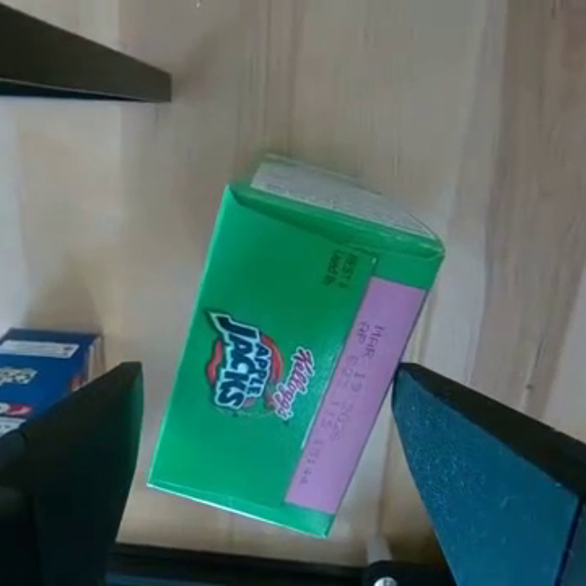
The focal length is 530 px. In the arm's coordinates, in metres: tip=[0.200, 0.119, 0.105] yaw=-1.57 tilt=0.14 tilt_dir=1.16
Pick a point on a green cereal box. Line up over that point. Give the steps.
Green cereal box: at (293, 349)
Going straight down, the gripper lands at: (277, 385)
Offset right in the image ≈ 0.004 m
Offset up in the image ≈ 0.008 m
Image right, in the arm's axes = (cos(yaw), sin(yaw)) = (cos(-1.57), sin(-1.57)) = (0.001, -1.000)
Image up, in the arm's axes = (-sin(yaw), cos(yaw)) = (1.000, 0.001)
Move = offset right · image right + offset up · image up = 0.004 · (0.001, -1.000) + 0.008 · (1.000, 0.001) = (0.008, -0.004) m
Target = tip + move = (0.200, 0.119) + (0.008, -0.004) = (0.208, 0.115) m
Length of the move = √(0.008² + (-0.004)²) = 0.009 m
Lined up before the move (within 0.02 m)? 0.009 < 0.02, so yes
